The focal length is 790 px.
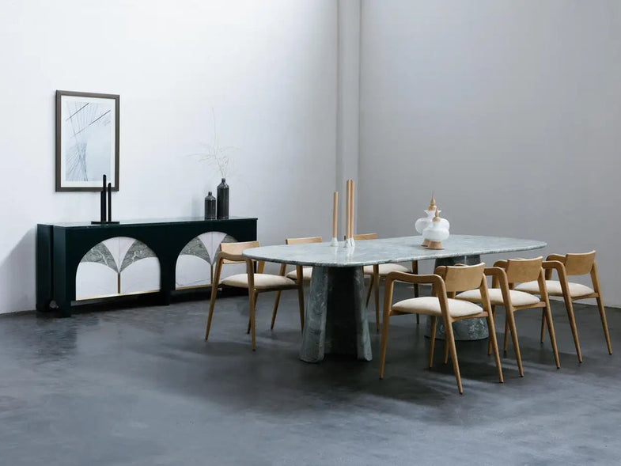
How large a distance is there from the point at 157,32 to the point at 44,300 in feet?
9.38

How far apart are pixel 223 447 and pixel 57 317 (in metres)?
3.63

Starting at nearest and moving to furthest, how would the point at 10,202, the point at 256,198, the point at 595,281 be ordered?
1. the point at 595,281
2. the point at 10,202
3. the point at 256,198

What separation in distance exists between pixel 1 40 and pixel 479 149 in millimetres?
4844

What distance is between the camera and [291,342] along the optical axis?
5.93m

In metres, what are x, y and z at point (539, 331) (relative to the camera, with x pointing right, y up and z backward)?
(1.86, -0.80, -6.40)

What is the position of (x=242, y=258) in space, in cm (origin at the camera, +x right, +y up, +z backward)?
(-50, -19, -582)

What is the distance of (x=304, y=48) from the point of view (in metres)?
9.19

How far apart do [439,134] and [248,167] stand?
217 centimetres

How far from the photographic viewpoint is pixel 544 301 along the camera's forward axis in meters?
5.35

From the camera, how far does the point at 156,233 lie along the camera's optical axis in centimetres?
737

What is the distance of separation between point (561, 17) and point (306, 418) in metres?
5.44

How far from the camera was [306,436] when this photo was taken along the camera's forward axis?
150 inches

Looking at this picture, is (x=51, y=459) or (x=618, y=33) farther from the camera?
(x=618, y=33)

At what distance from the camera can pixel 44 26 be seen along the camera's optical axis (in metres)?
7.10

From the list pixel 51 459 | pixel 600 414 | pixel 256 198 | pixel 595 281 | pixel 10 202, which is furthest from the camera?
pixel 256 198

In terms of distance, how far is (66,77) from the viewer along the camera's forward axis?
7259mm

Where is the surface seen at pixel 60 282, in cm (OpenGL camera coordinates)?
(-216, -42, -687)

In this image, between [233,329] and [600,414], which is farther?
[233,329]

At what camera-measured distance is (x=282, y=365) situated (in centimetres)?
523

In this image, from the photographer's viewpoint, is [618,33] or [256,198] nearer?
[618,33]

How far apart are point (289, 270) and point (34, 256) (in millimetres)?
3190

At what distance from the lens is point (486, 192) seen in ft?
27.8
